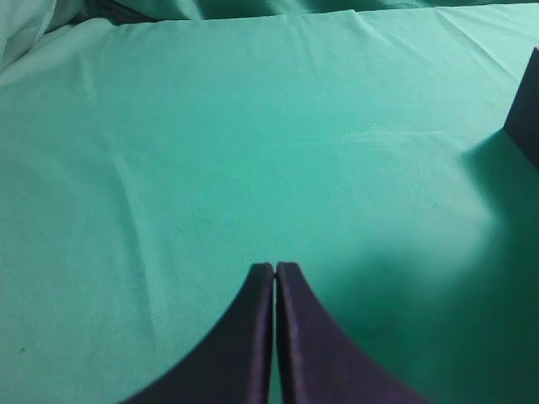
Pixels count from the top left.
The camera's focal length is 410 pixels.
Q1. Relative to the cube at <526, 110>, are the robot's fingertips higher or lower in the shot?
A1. lower

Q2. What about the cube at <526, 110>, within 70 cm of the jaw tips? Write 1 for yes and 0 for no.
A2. 1

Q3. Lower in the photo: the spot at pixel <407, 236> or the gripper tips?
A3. the gripper tips

